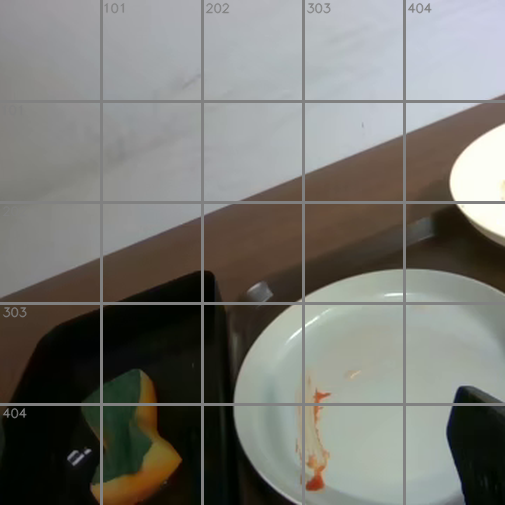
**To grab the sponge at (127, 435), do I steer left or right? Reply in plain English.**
In the photo, the sponge at (127, 435) is found to the left of the gripper.

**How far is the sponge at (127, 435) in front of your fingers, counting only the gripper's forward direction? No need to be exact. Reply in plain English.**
Along the tool axis, the sponge at (127, 435) sits beyond the tool tip by 0.15 m.

